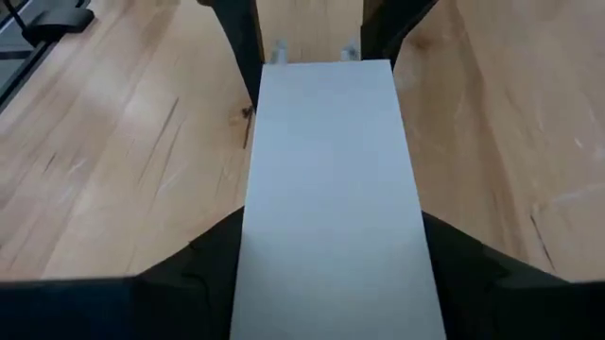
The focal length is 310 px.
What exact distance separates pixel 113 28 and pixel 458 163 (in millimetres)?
298

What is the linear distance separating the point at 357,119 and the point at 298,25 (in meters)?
0.174

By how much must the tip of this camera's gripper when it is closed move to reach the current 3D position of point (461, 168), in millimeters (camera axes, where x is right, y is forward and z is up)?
(66, 38, 20)

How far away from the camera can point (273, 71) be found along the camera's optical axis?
0.342ft

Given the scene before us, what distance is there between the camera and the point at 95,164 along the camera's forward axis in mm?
185

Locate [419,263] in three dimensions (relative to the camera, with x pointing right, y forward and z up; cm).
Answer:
(2.8, 7.4, -2.2)

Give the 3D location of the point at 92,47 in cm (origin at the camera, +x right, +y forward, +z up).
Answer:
(-17.8, 25.7, 10.5)

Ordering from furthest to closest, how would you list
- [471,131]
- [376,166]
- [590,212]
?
[471,131] → [590,212] → [376,166]

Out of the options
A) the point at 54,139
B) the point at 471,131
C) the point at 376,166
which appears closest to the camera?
the point at 376,166

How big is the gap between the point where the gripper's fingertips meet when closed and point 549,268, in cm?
8.9

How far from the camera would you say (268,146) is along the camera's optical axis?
0.089 meters

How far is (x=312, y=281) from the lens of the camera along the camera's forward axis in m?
0.070

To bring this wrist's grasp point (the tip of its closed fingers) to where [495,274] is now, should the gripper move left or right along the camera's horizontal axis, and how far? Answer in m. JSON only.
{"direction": "right", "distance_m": 0.029}

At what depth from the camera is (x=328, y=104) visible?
9.6 cm

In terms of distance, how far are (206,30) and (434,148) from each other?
200mm

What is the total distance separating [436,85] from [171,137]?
0.164 meters

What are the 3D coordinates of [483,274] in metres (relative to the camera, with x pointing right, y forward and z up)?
(0.038, 0.063, -0.021)

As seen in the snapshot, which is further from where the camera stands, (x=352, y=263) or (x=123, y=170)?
(x=123, y=170)

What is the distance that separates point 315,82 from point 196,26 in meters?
0.199

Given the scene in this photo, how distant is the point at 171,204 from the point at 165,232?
0.052 ft

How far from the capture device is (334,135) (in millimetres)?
90

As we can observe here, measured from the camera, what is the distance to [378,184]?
8.2 centimetres

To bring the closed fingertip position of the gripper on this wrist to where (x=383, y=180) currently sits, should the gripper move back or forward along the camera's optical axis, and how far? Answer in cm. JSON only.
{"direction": "back", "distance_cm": 2.6}

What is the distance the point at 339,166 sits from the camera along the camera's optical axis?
0.085 metres

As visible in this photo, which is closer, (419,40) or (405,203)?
(405,203)

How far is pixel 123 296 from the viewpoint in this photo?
0.114 ft
